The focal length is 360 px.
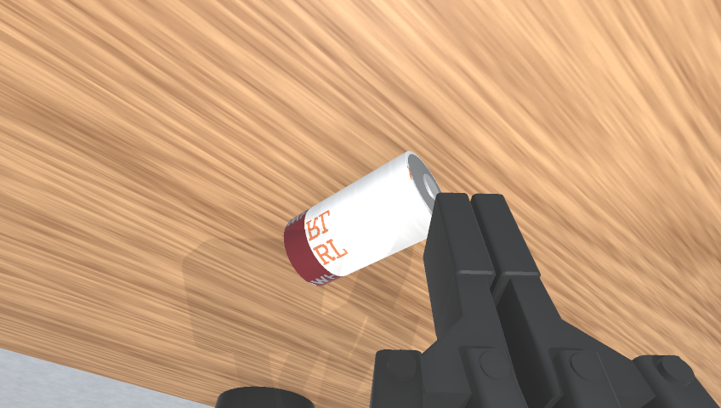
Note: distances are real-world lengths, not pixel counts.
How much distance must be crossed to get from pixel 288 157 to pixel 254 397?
0.241 meters

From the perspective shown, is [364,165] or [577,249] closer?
[364,165]

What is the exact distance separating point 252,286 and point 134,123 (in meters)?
0.108

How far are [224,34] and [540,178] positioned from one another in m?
0.133

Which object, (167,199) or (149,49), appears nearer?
(149,49)

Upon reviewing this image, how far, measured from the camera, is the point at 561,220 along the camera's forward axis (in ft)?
0.552

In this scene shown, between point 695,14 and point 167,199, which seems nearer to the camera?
point 695,14

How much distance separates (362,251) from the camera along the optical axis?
0.136 m

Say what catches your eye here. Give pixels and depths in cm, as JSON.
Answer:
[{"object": "battery", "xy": [363, 221], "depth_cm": 13.1}]

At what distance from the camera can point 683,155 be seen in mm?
143

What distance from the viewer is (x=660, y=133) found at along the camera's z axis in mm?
137

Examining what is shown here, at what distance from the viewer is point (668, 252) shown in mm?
182

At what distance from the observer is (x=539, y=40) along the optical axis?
0.115m

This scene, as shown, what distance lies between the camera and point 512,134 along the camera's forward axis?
13.9 centimetres

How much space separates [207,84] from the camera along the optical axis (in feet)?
0.419

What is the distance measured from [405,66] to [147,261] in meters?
0.169

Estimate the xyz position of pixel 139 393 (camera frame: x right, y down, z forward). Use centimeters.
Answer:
(-126.8, 108.8, 206.6)

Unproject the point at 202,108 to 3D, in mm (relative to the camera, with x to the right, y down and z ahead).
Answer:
(-59, -36, 134)
